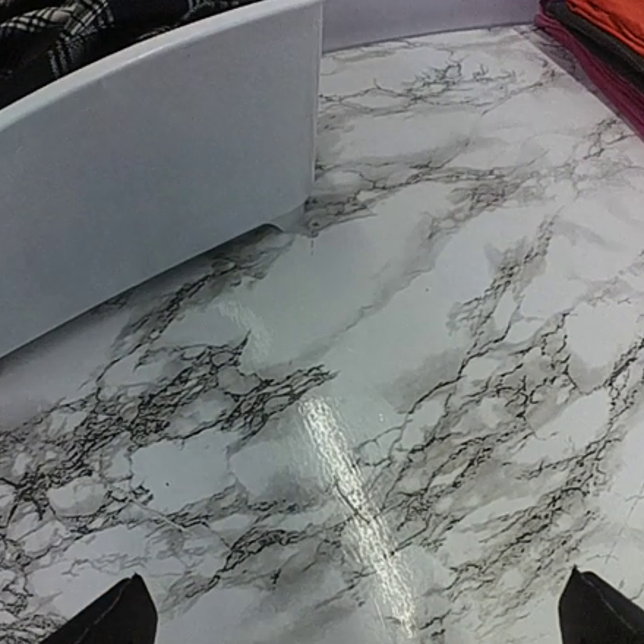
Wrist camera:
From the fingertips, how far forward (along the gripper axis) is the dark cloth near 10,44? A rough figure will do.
0.20 m
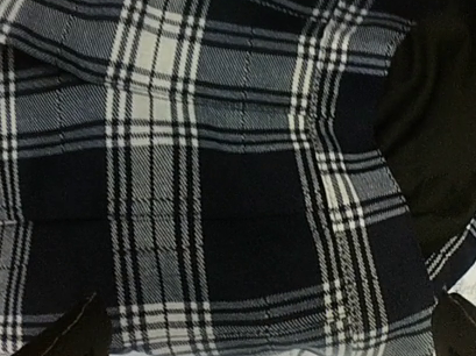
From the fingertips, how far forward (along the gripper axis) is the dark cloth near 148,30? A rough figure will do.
0.10 m
